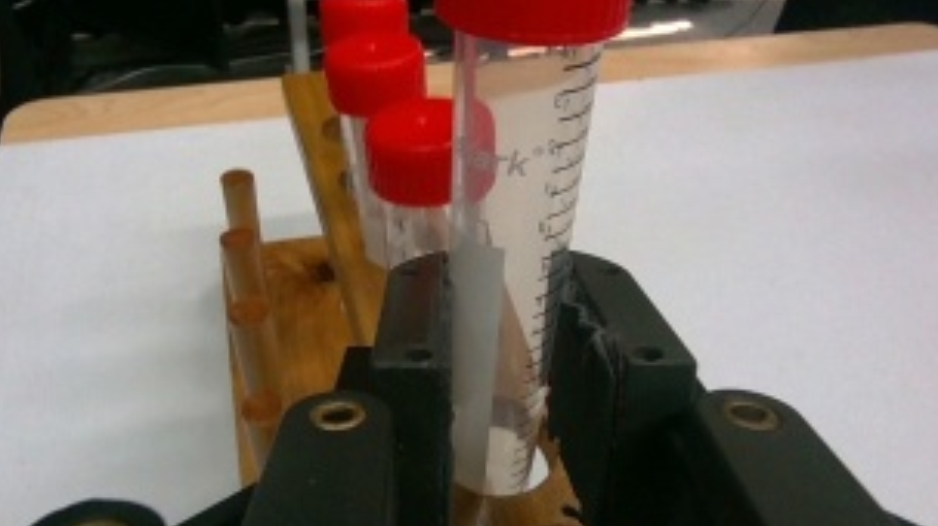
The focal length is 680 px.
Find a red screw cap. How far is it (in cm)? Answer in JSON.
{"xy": [360, 7], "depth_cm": 15.4}
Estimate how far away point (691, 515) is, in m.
0.073
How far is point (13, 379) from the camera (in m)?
0.235
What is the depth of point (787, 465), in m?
0.063
